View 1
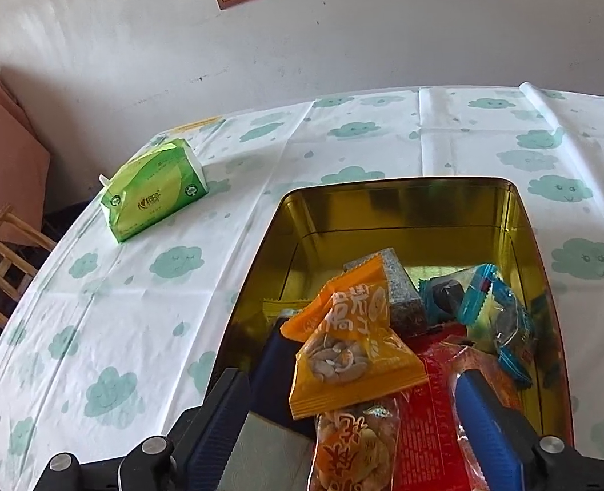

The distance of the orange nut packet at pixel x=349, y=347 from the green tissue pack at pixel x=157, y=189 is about 0.327 metres.
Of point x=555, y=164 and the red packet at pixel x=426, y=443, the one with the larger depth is point x=555, y=164.
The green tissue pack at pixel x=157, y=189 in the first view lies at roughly 0.395 metres from the camera.
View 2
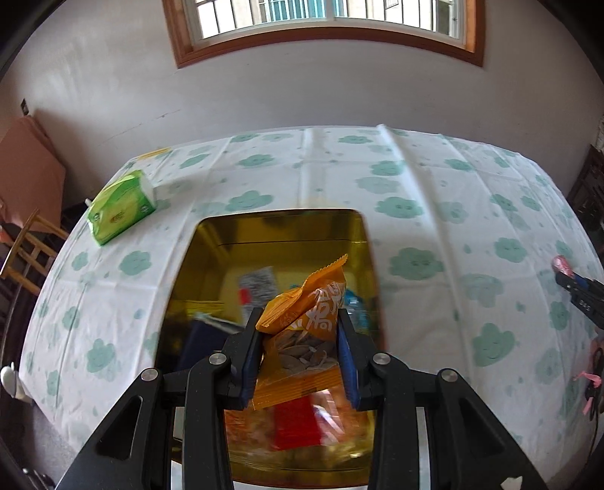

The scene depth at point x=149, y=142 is 1.094 metres.
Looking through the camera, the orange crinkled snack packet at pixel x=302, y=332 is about 0.101 metres away.
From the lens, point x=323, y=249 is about 0.259 metres away.
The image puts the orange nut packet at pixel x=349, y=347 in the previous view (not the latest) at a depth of 0.160 metres.
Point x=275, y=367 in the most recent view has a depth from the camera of 0.100 metres.
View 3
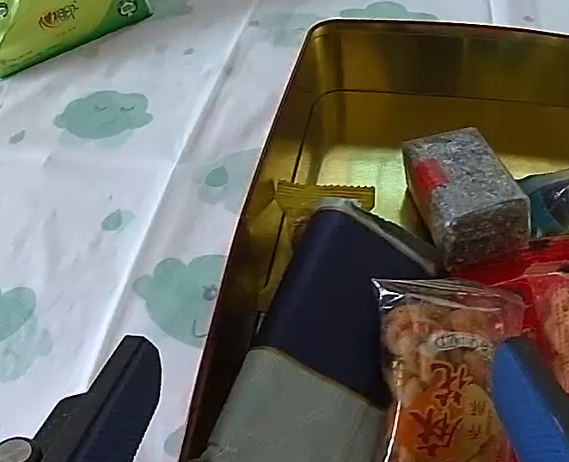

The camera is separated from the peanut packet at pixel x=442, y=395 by 0.151 metres.
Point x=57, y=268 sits 0.248 metres from the camera.
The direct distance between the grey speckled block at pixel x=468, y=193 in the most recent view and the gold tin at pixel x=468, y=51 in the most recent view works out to 0.096 metres.
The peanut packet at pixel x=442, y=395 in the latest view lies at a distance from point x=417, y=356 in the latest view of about 0.015 metres.
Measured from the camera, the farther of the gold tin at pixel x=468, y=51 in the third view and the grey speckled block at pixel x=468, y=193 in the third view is the gold tin.
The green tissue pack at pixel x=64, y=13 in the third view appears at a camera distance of 0.342 metres.
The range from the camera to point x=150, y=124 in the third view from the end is 1.482 metres.
